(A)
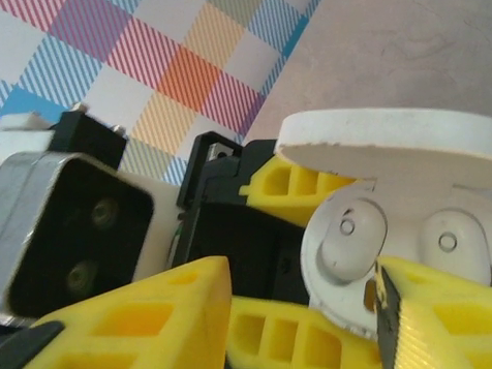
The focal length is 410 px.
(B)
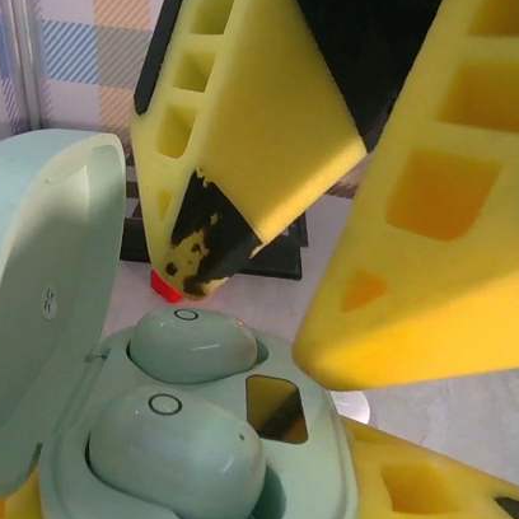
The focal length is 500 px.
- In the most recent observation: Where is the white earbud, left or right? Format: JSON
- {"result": "left"}
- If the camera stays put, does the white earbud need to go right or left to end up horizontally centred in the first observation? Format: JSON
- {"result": "left"}
